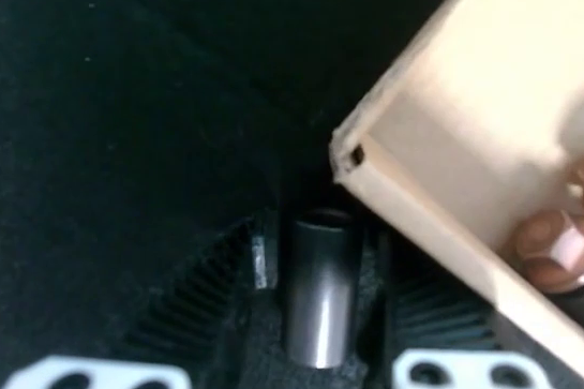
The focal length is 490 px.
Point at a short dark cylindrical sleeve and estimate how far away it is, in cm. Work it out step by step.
Pixel: (318, 297)
Edge pixels: (314, 368), (329, 208)
Size in the image = √((329 - 314)² + (368 - 208)²) = 161 px
True size ≈ 3.7 cm
Depth = focal length × true size / size in the image = 490 × 3.7 / 161 = 11.3 cm
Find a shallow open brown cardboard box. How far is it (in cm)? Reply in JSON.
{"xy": [464, 137], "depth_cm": 12.2}
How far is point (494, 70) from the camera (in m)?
0.120
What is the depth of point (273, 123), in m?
0.123
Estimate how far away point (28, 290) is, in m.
0.130
